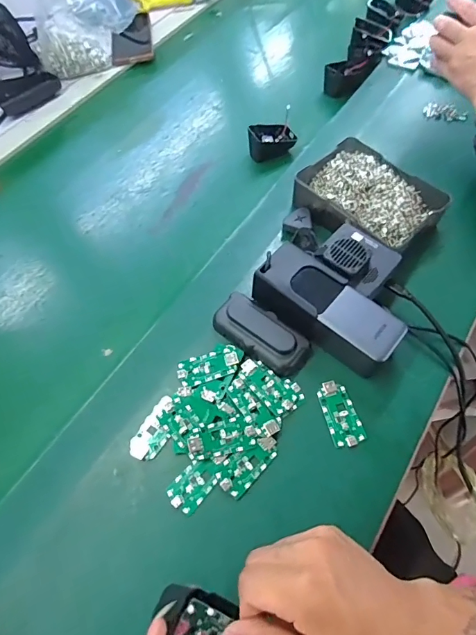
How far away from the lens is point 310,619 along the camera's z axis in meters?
0.231

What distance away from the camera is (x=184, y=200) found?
1.873ft

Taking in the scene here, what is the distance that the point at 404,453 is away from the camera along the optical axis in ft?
1.280

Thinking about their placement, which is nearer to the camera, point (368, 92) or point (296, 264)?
point (296, 264)

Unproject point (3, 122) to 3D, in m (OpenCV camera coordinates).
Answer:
(-0.392, -0.326, 0.682)

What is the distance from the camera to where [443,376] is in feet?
1.413

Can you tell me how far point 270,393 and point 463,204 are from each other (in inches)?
15.23

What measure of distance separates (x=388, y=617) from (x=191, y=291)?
0.357 m

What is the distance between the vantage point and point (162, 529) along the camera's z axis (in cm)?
36.2

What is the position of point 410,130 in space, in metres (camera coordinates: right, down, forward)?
(0.265, -0.286, 0.631)

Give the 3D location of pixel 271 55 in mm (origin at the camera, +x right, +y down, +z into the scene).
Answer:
(83, -647, 1010)

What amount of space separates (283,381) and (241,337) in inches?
2.50

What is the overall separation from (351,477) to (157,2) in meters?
0.975

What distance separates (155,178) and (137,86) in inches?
12.63

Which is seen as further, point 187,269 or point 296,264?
point 187,269

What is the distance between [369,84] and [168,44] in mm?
390

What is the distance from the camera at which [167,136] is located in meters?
0.662

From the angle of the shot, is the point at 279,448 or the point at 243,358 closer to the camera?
the point at 279,448

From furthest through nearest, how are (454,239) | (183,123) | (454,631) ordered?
(183,123) > (454,239) > (454,631)

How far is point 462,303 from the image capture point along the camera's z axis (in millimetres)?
598

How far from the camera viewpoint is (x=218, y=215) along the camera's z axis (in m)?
0.550

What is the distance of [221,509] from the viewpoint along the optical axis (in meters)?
0.370

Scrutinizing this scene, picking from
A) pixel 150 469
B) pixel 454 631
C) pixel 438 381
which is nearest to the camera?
pixel 454 631
